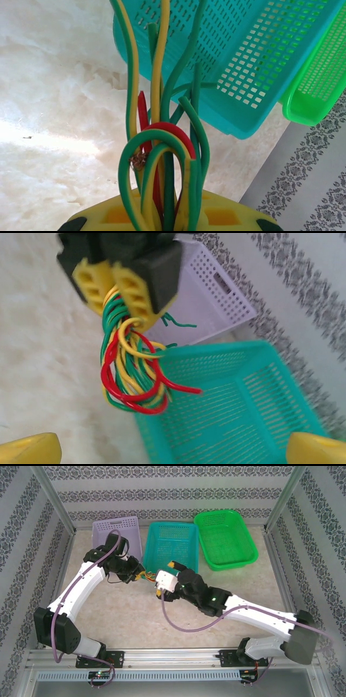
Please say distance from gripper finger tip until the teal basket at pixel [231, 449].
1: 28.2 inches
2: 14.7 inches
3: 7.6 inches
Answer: 2
